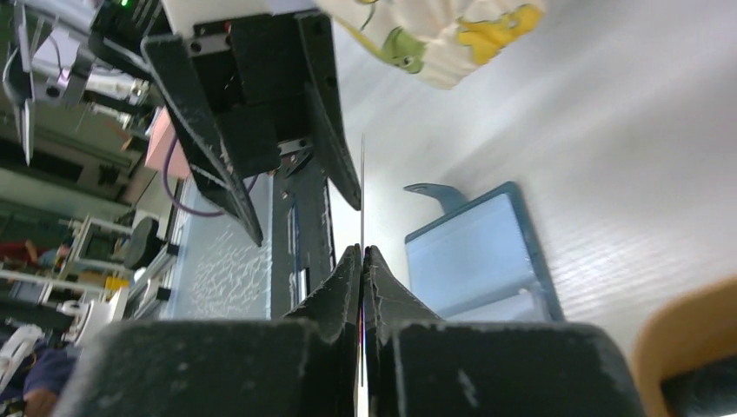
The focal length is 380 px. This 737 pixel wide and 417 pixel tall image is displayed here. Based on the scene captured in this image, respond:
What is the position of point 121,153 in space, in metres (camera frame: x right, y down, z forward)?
(-3.017, -0.697, 4.586)

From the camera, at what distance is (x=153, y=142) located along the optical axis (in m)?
1.017

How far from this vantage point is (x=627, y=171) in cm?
21.5

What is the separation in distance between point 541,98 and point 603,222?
0.355ft

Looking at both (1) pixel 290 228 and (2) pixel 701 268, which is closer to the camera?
(2) pixel 701 268

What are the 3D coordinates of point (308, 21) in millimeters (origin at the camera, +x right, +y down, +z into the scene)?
(-34, -111, 220)

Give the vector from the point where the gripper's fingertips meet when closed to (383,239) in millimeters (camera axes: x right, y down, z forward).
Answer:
(17, 11, 200)

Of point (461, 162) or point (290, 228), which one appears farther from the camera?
point (290, 228)

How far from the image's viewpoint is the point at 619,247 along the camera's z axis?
0.670 ft

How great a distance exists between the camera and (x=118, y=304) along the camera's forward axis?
936 mm

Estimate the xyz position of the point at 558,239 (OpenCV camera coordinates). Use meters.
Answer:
(0.118, 0.018, 0.230)

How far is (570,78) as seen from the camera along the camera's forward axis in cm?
26.2

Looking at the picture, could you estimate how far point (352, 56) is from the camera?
532 millimetres

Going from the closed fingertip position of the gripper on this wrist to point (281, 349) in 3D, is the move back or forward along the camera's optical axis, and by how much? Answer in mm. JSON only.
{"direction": "back", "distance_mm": 117}

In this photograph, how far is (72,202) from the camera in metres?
4.225

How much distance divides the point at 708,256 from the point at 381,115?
0.316m

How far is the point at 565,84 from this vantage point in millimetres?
264

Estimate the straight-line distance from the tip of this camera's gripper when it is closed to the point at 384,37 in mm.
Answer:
105

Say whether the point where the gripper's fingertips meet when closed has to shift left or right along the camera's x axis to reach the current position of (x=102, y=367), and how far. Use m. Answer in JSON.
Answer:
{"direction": "left", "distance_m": 0.021}

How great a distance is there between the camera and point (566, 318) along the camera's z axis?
21.2 centimetres

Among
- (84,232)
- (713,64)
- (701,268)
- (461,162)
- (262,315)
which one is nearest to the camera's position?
(701,268)

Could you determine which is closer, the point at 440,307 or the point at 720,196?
the point at 720,196

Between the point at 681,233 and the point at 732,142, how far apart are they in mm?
50

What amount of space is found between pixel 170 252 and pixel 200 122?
2.362ft

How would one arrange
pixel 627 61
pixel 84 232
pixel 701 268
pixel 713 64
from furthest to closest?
1. pixel 84 232
2. pixel 627 61
3. pixel 713 64
4. pixel 701 268

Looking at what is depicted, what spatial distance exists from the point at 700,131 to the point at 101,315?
1.131 metres

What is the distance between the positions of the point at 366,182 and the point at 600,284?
0.803 ft
